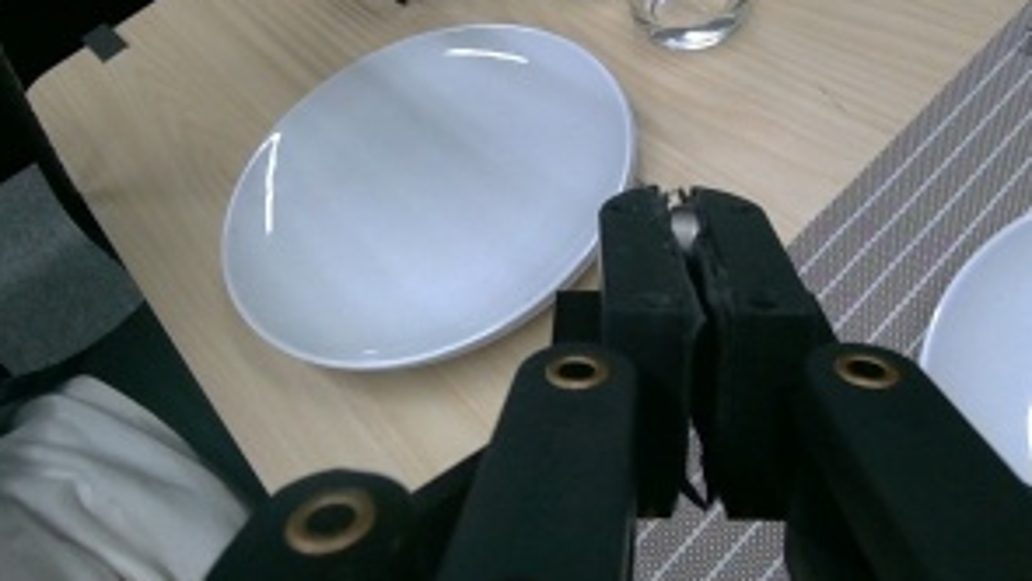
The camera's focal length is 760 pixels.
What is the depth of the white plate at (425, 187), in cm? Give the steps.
Physical size ≈ 19.8 cm
Edges: (246, 320), (610, 77)
Apparent size = sqrt((610 - 246)^2 + (320 - 77)^2) = 438 px
Depth = focal length * physical size / apparent size = 760 * 19.8 / 438 = 34.4 cm
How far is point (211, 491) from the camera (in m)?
0.36
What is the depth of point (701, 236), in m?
0.10
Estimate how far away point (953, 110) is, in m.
0.34
